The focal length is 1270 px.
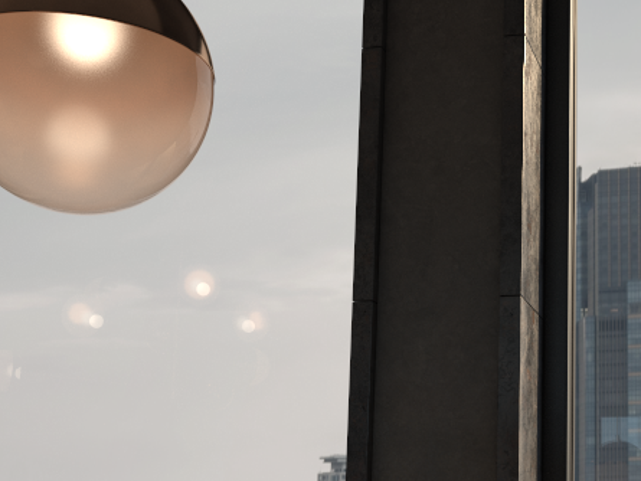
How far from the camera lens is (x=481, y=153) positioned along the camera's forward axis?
2846mm

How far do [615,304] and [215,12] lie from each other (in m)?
1.35

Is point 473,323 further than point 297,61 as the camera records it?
No

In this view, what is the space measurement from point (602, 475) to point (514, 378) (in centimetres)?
38

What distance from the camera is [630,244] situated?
2943 mm

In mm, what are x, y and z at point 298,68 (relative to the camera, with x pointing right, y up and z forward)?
(-51, 441, 3375)

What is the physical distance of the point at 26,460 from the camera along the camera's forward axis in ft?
11.0

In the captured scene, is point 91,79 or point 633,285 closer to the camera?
point 91,79

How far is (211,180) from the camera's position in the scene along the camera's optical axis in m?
3.38

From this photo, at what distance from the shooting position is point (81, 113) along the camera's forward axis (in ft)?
3.66

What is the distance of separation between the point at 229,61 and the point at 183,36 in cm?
231

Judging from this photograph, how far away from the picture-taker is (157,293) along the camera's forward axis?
11.0 ft

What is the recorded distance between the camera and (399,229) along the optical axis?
9.40 ft

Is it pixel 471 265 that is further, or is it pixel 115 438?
pixel 115 438

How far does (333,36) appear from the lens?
132 inches

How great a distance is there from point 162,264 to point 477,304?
966 mm

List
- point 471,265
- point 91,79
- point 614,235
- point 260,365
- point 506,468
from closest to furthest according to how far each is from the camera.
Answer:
point 91,79
point 506,468
point 471,265
point 614,235
point 260,365

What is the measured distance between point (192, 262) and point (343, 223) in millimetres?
416

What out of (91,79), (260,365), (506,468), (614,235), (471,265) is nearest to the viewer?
(91,79)

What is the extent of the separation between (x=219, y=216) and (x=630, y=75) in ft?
3.60

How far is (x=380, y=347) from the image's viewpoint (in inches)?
111

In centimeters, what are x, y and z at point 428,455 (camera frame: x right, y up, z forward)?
(23, -46, 270)

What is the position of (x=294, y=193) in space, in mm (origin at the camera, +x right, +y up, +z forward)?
(-63, 116, 3284)
